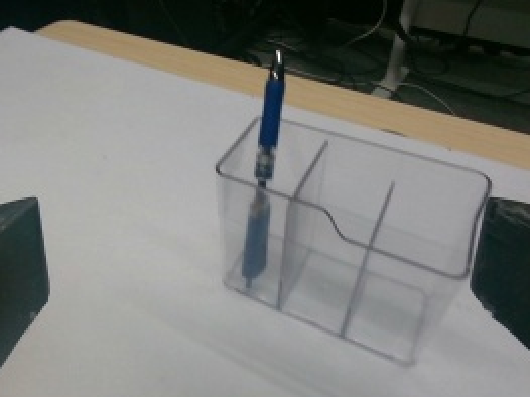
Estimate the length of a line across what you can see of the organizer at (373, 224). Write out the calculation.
True size ≈ 11.3 cm
Edges: (314, 325), (363, 142)
Apparent size = √((363 − 314)² + (325 − 142)²) = 189 px
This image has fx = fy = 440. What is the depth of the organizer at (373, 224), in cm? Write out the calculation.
Distance from the camera = focal length × true size ÷ apparent size = 440 × 11.3 ÷ 189 = 26.3 cm
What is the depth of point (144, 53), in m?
0.61
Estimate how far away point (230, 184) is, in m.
0.23
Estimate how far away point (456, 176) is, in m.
0.23
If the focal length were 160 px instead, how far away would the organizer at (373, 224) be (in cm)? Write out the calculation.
Distance from the camera = focal length × true size ÷ apparent size = 160 × 11.3 ÷ 189 = 9.6 cm
